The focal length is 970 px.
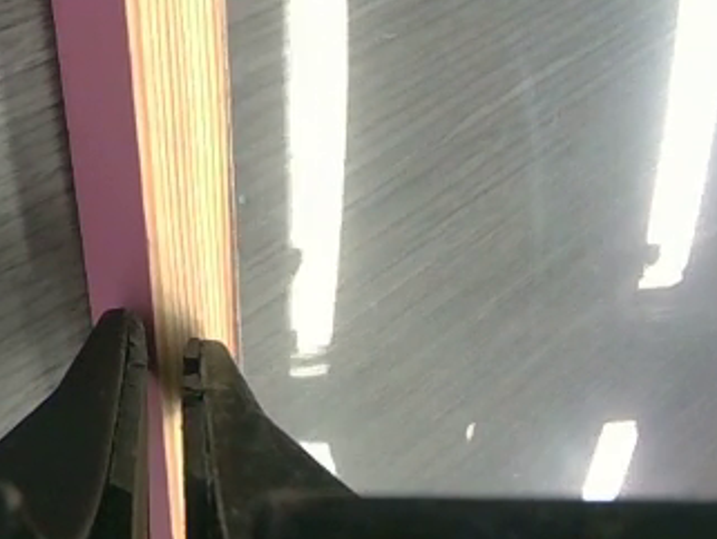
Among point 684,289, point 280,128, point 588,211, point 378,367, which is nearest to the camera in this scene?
point 280,128

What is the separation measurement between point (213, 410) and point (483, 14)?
0.125 metres

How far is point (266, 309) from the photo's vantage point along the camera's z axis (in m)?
0.189

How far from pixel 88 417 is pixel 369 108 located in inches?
4.09

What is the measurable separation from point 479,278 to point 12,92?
5.36 inches

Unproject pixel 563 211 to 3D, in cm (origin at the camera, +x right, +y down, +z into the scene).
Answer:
(5.0, -1.5, 25.6)

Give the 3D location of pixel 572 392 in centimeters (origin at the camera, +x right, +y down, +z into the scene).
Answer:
(6.1, 3.6, 29.9)

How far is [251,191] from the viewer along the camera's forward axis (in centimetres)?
17.3

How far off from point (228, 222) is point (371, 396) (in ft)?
0.292

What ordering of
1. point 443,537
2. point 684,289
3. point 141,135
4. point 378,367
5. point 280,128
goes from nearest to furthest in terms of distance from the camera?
point 443,537 → point 141,135 → point 280,128 → point 378,367 → point 684,289

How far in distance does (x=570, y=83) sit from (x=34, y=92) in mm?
141

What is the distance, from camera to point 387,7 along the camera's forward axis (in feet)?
0.595

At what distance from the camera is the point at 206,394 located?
110mm

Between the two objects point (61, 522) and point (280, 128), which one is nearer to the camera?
point (61, 522)

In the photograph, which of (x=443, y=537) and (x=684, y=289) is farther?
(x=684, y=289)

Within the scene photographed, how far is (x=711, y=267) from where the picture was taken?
1.107ft

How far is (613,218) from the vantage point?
27.6 cm

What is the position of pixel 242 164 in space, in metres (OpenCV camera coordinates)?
(-0.021, -0.019, 0.169)

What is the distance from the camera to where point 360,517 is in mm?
35

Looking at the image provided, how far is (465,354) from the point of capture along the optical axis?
249 millimetres

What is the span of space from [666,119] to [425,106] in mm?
102

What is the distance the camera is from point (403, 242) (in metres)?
0.212
